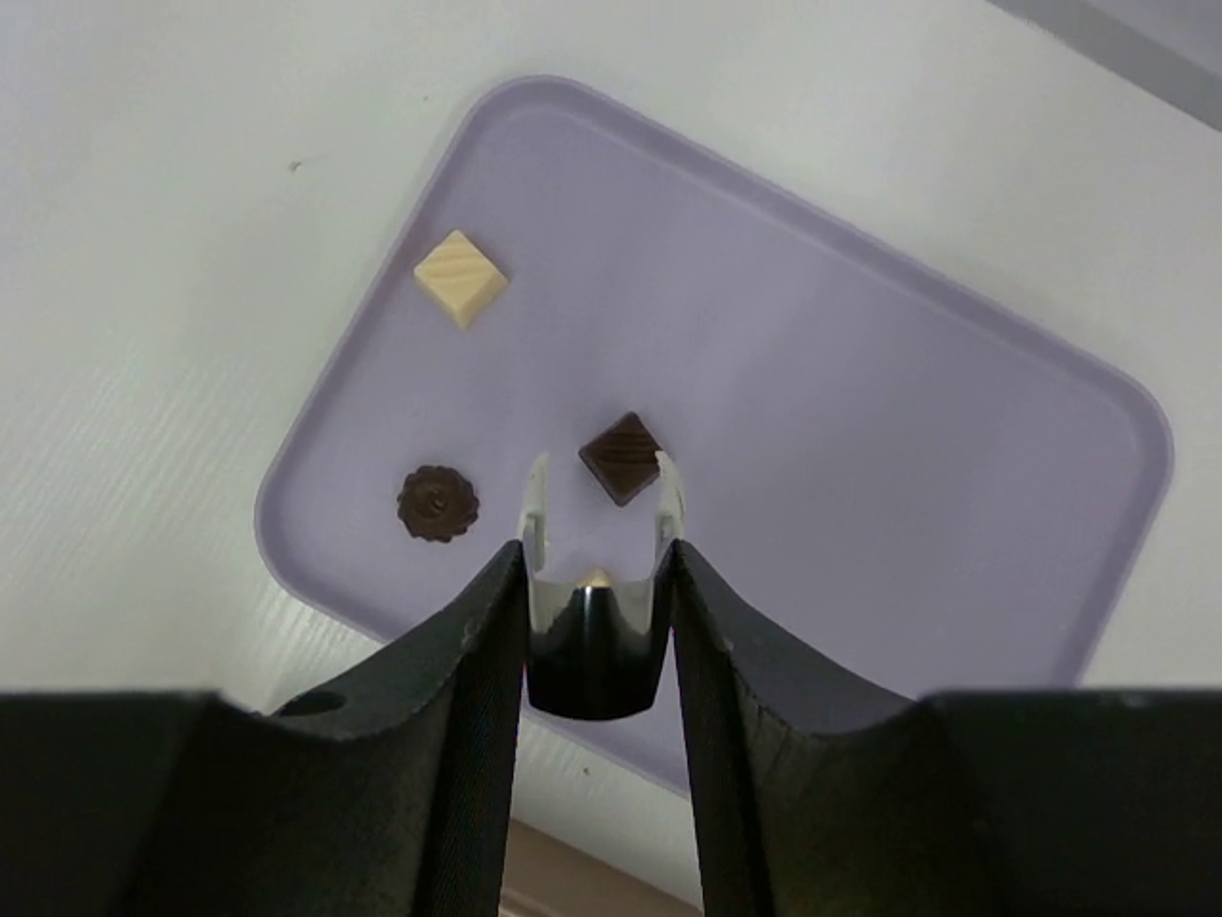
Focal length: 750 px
Report the depth value at the dark brown chocolate at column 440, row 505. (Unit: millimetres) No need to be exact. Use a full sentence.
=> The camera's distance to the dark brown chocolate at column 440, row 505 comes out to 272 mm.
How wide must the gripper open to fit around the dark brown chocolate at column 440, row 505, in millimetres? No need to be exact. Use a full sentence.
=> The dark brown chocolate at column 440, row 505 is approximately 28 mm in width.
How far from the camera would you say the purple tray is, in millimetres? No need to be exact. Use a full sentence.
=> The purple tray has a depth from the camera of 294 mm.
